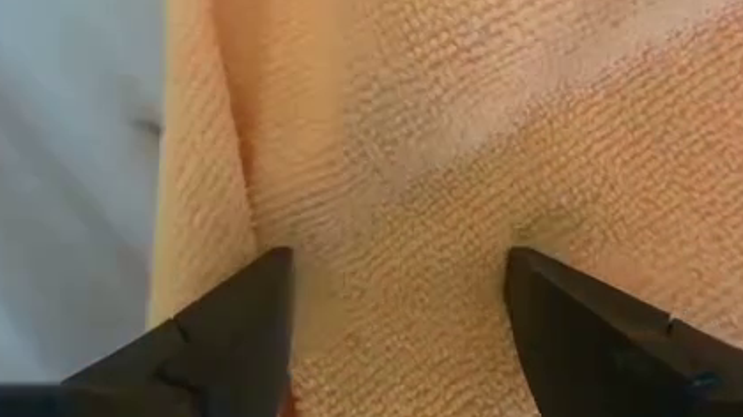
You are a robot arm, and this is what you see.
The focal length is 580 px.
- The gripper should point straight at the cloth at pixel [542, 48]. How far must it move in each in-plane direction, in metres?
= right by 0.026, then up by 0.039
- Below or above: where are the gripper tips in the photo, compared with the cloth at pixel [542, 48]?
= below
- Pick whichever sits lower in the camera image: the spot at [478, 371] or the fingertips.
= the spot at [478, 371]
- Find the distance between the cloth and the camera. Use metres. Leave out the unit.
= 0.108
